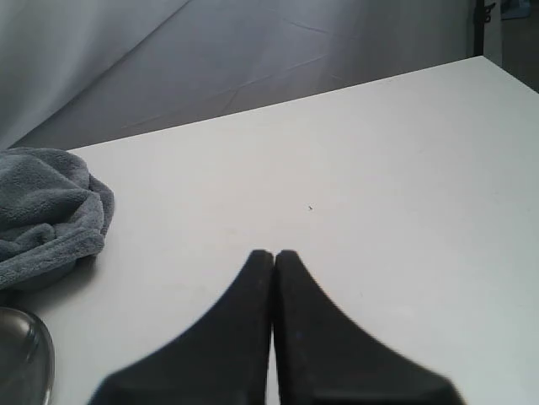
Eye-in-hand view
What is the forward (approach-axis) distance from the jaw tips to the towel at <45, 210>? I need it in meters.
0.323 m

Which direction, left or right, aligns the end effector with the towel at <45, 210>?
left

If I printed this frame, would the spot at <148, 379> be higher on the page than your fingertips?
no

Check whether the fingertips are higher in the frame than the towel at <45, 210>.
no

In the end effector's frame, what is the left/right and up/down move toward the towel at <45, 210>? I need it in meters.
0.242 m to the left and 0.112 m down

